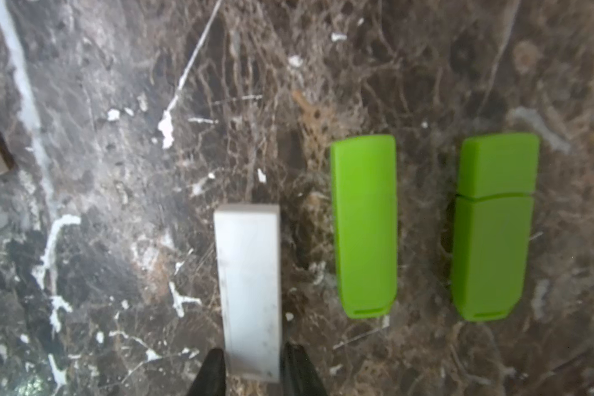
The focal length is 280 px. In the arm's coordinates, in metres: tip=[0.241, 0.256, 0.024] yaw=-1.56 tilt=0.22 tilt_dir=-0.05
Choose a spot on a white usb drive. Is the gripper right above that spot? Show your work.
White usb drive: at (248, 287)
Spot straight below the gripper: (257, 361)
Gap right in the image: about -0.003 m
Gap up in the image: about 0.028 m
Image right, in the arm's axes = (cos(yaw), sin(yaw)) = (cos(-1.56), sin(-1.56)) = (0.011, -1.000)
Image up, in the arm's axes = (-sin(yaw), cos(yaw)) = (1.000, 0.011)
Move = gap right * image right + gap up * image up = -0.003 * (0.011, -1.000) + 0.028 * (1.000, 0.011) = (0.028, 0.003) m
Goal = tip + move = (0.241, 0.256) + (0.028, 0.003) = (0.269, 0.259) m
Distance to move = sqrt(0.028^2 + 0.003^2) = 0.028 m
Lined up (within 0.02 m)? 0.028 >= 0.02, so no
